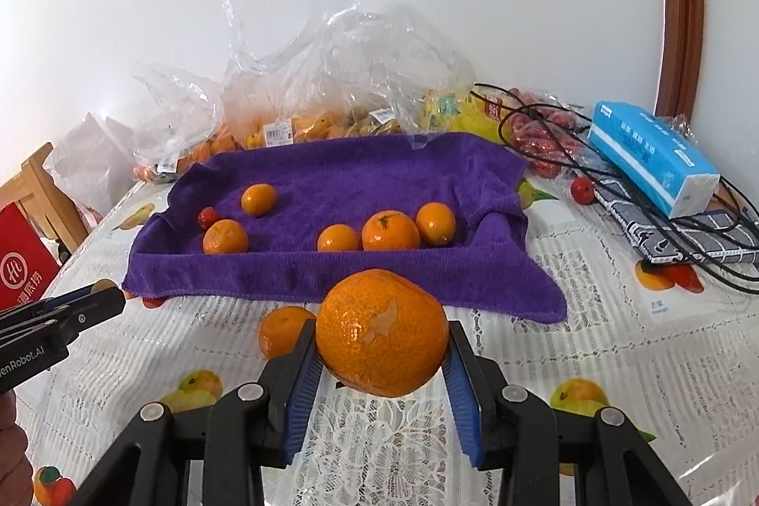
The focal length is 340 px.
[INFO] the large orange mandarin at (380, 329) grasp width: 1.7 inches
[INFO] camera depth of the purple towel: 14.8 inches
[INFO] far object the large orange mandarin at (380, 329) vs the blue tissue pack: the blue tissue pack
